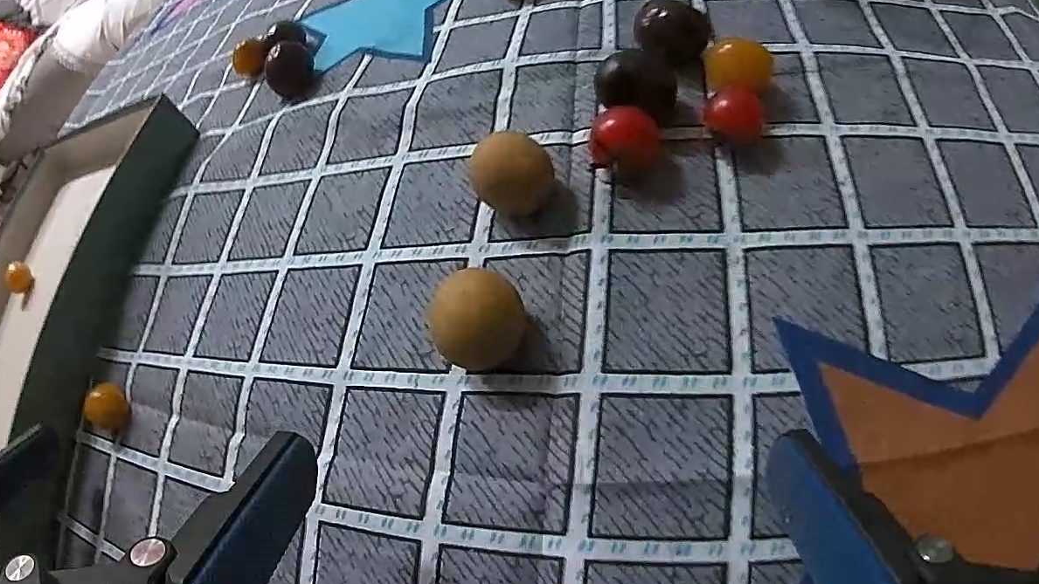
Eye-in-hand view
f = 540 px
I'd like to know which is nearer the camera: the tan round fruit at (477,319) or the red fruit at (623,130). The tan round fruit.
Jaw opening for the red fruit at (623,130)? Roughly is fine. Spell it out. Two centimetres.
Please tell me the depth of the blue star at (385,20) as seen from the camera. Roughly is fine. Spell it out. Twenty-five centimetres.
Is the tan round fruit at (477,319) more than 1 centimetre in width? Yes.
